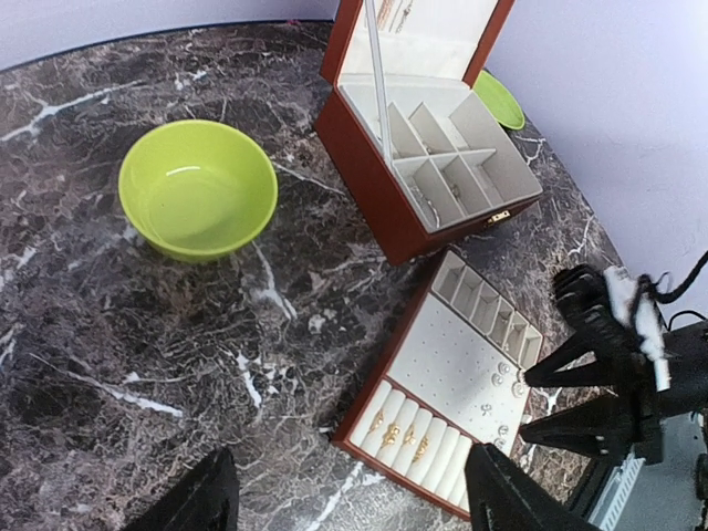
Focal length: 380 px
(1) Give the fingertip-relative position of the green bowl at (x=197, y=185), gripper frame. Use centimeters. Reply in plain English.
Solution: Head 12.1 cm to the left, 3.1 cm up and 22.1 cm forward.
